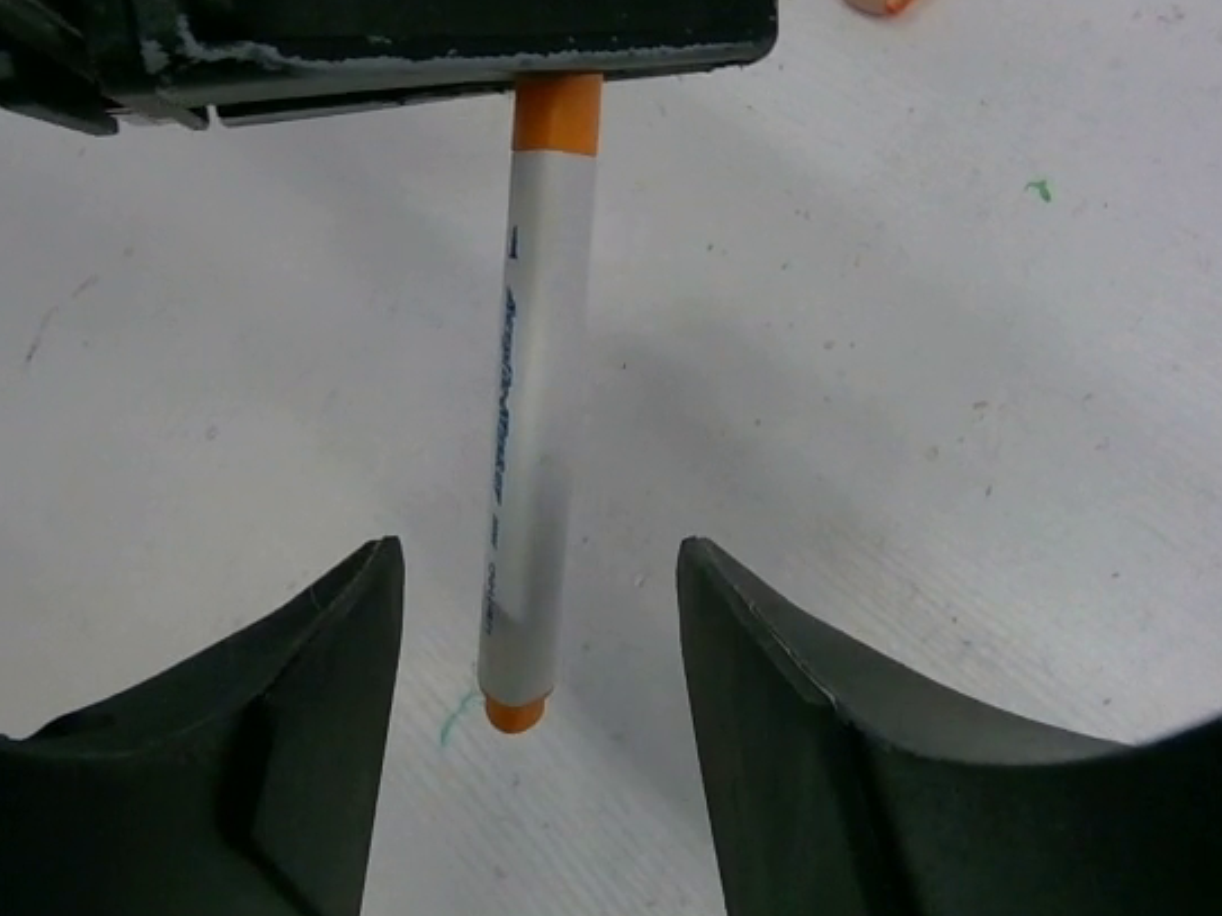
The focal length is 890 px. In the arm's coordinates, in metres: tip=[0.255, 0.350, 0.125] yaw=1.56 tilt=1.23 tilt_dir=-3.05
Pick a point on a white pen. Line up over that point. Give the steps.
White pen: at (529, 428)
Going straight down, the gripper lands at: (536, 525)
Offset right in the picture ≈ 0.006 m
Offset up in the picture ≈ 0.009 m
Picture right, in the arm's axes = (cos(yaw), sin(yaw)) = (cos(1.56), sin(1.56)) = (0.011, 1.000)
Picture up, in the arm's axes = (-sin(yaw), cos(yaw)) = (-1.000, 0.011)
Move = offset right × picture right + offset up × picture up = 0.006 × (0.011, 1.000) + 0.009 × (-1.000, 0.011) = (-0.009, 0.006) m
New position = tip + move = (0.255, 0.350) + (-0.009, 0.006) = (0.246, 0.356) m
Length of the move = √((-0.009)² + 0.006²) = 0.011 m
Lined up to begin with (within 0.02 m)? 0.011 < 0.02, so yes
